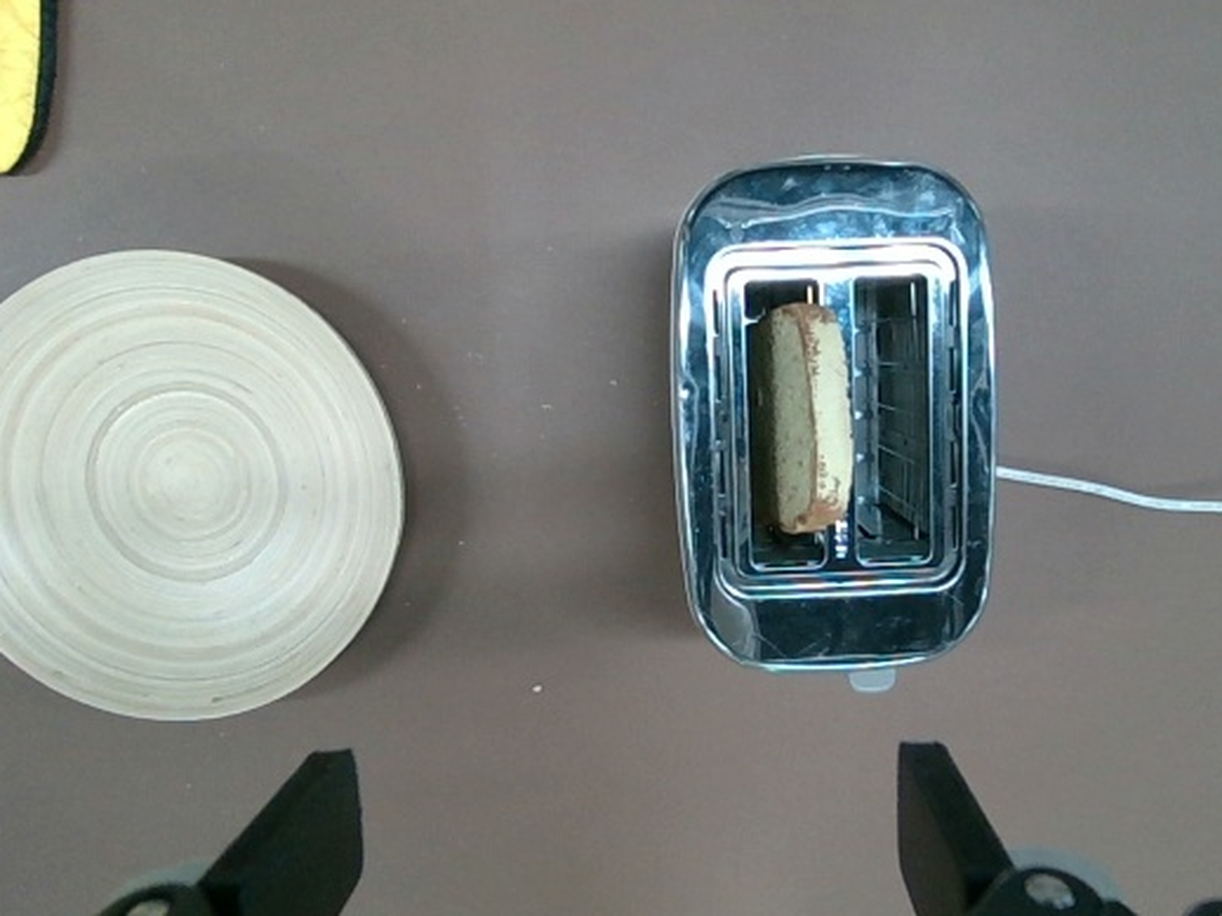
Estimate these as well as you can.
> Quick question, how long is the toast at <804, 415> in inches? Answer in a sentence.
I make the toast at <804, 415> about 4.2 inches.
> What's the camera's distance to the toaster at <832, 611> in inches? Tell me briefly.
Estimated at 17.4 inches.
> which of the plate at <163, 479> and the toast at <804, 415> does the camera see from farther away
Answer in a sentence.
That would be the plate.
